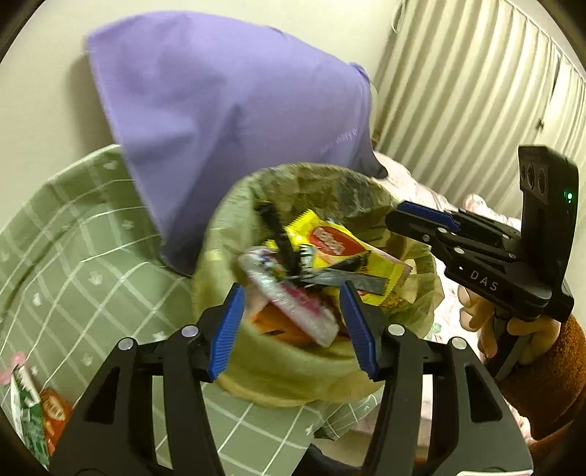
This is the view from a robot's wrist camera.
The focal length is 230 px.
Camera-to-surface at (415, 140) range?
About 1840 mm
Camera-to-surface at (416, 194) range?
About 1326 mm
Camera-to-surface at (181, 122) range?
About 211 mm
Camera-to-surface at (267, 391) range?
About 173 mm
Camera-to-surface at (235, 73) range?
About 226 mm
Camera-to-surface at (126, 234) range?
About 250 mm
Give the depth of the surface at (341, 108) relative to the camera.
About 565 mm
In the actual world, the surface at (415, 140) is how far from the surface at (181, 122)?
About 2265 mm
